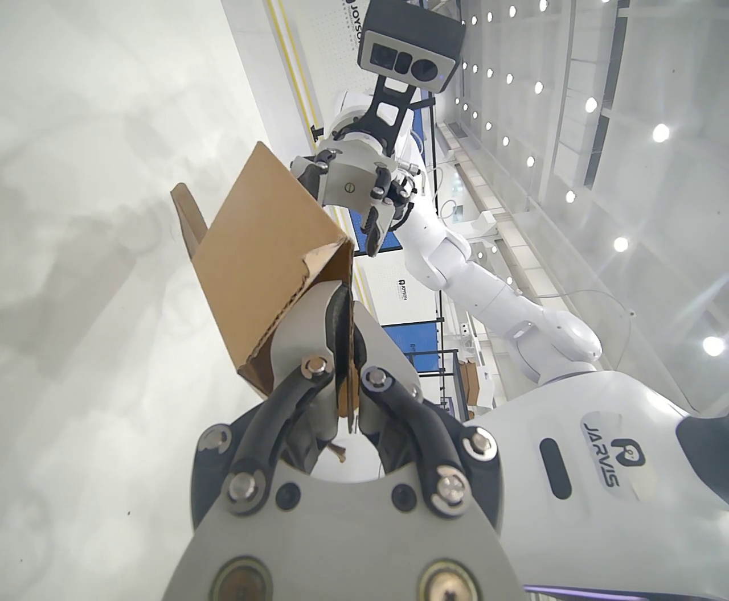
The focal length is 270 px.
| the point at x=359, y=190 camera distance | 0.224 m |
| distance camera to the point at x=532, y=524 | 0.300 m |
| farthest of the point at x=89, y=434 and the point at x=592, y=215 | the point at x=592, y=215 |
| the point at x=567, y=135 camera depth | 4.076 m |
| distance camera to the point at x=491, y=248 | 5.830 m |
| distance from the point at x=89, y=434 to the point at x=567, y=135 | 6.041 m |
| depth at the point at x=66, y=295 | 0.188 m |
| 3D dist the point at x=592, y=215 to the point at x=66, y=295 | 5.650 m |
